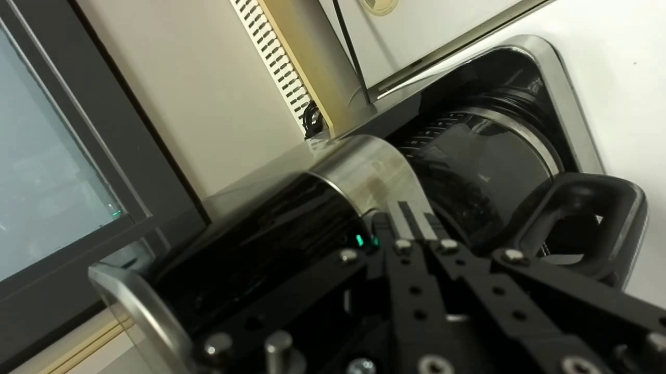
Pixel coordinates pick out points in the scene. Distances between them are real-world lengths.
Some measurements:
> how far is it the spot at pixel column 635, row 95 to the spot at pixel column 278, row 182
Tell me briefly.
About 29.4 cm.
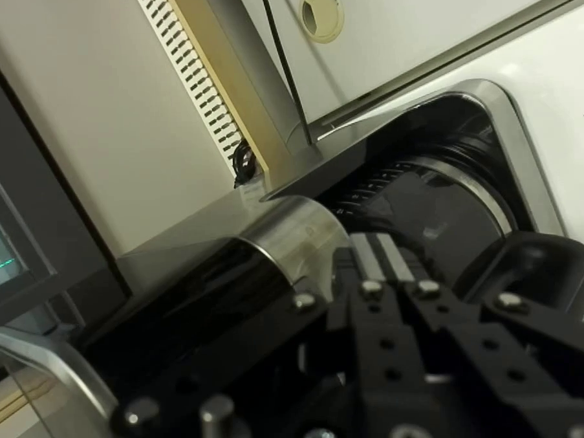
> how far is it the spot at pixel column 88, row 319 to the spot at pixel column 405, row 383
Tell me briefly.
About 15.2 cm.
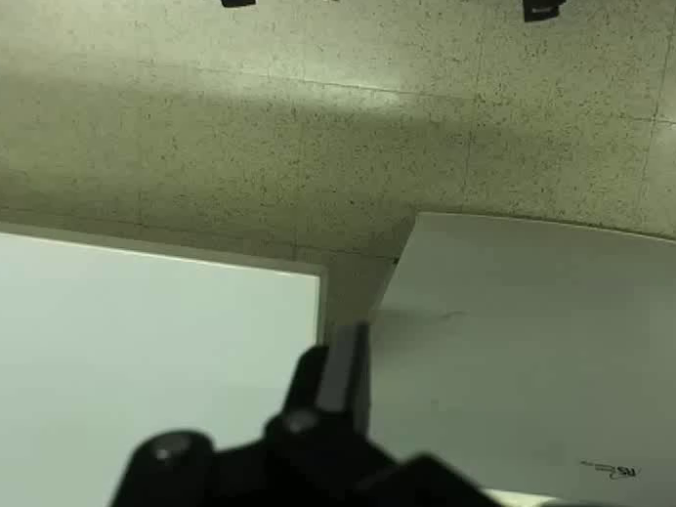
> how far is it the spot at pixel column 94, row 499 to the spot at pixel column 595, row 48
Tell me briefly.
About 97.8 cm.
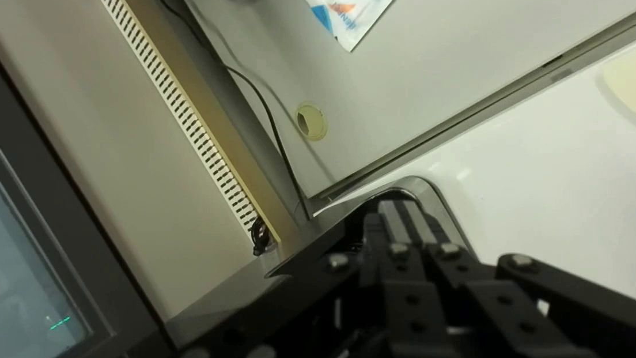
> how far is it the spot at pixel column 513, row 296 to the spot at pixel column 127, row 237
Tell me briefly.
About 64.2 cm.
